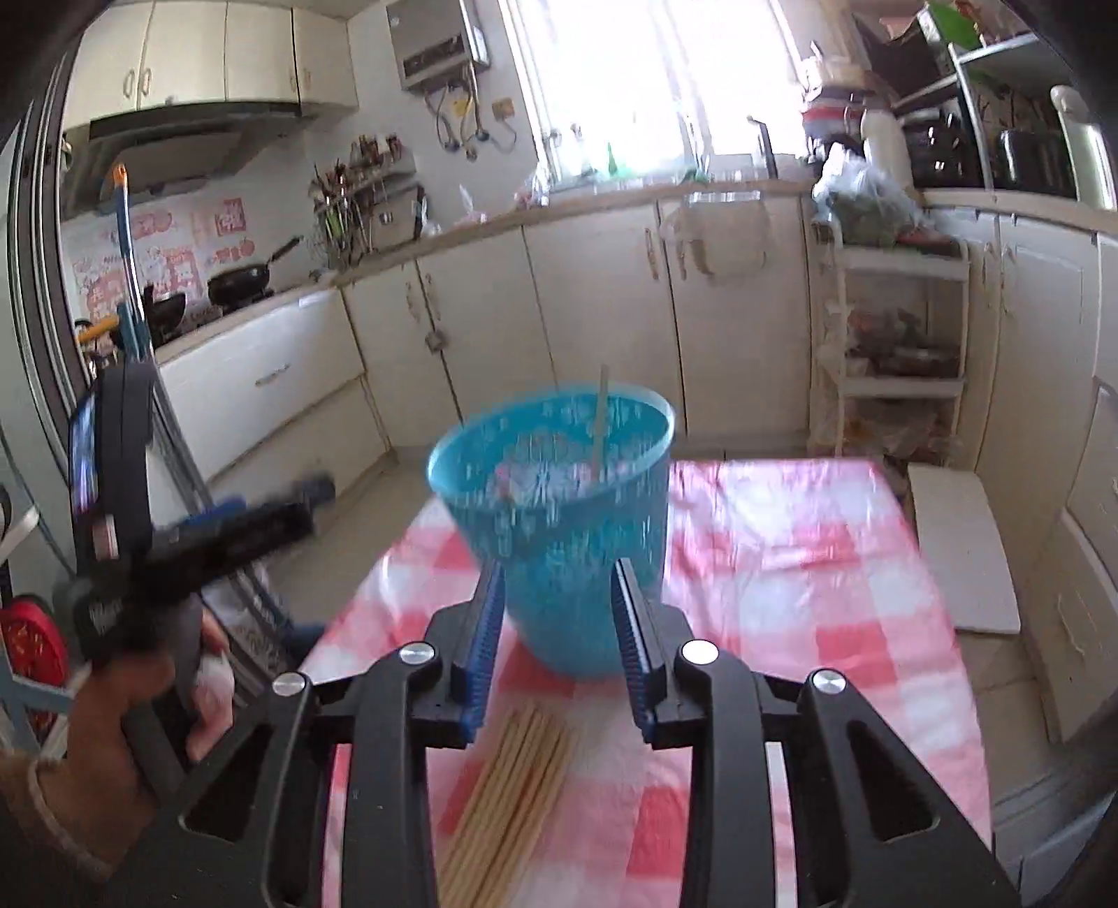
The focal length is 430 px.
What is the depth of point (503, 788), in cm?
20.9
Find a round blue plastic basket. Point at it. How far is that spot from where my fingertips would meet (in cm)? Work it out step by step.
Where the fingertips would meet: pixel (562, 587), depth ≈ 12.9 cm
Round blue plastic basket: pixel (557, 534), depth ≈ 19.3 cm
Forward = object depth - fingertip depth = 19.3 - 12.9 = 6.4 cm
Right of the fingertips ≈ -0.2 cm
Down from the fingertips ≈ -0.7 cm
Straight-line distance = √(forward² + right² + down²) = √(6.4² + (-0.2)² + (-0.7)²) = 6.4 cm
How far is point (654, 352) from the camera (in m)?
1.182
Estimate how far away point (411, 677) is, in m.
0.071
